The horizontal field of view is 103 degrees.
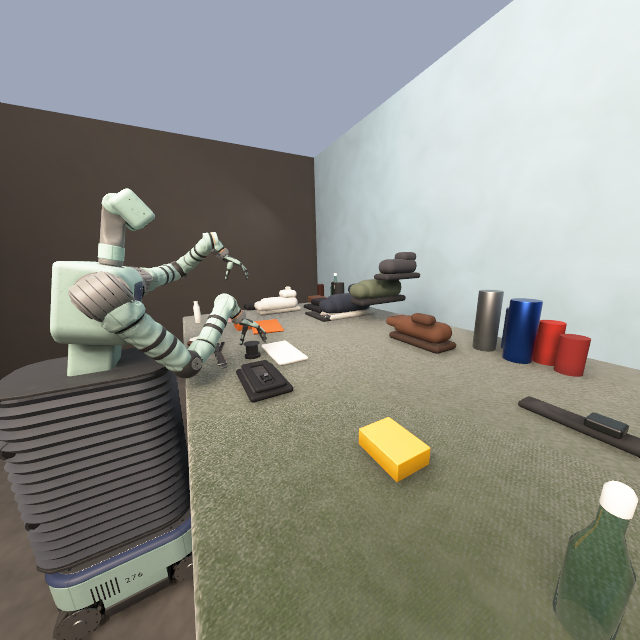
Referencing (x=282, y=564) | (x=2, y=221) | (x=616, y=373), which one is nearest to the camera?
(x=282, y=564)

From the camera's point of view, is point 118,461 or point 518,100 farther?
point 518,100

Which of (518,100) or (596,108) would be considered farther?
(518,100)

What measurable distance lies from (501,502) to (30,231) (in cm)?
372.3

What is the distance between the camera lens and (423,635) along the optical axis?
0.933ft

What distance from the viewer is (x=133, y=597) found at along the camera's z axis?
2.757ft

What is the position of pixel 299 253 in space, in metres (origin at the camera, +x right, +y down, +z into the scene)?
(-0.293, -0.951, 3.628)

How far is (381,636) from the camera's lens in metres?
0.28

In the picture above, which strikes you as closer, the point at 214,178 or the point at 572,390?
the point at 572,390

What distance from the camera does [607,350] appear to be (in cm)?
125.1

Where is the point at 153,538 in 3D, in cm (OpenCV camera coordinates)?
(-56.6, 74.2, 86.2)

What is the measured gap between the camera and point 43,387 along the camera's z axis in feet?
2.27

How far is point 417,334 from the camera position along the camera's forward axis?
1165 mm

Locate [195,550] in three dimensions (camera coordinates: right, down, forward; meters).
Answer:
(-0.186, 0.344, 0.378)

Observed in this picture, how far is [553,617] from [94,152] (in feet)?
12.47

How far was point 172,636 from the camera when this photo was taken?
806 millimetres

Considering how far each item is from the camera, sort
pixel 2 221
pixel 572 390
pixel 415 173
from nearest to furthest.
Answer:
1. pixel 572 390
2. pixel 415 173
3. pixel 2 221

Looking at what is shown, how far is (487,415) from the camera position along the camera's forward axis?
26.33 inches

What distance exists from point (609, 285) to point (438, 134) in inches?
57.35

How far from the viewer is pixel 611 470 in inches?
19.32

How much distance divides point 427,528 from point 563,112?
1939mm

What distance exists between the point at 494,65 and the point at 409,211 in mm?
929

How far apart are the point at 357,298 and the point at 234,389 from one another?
100.3 cm
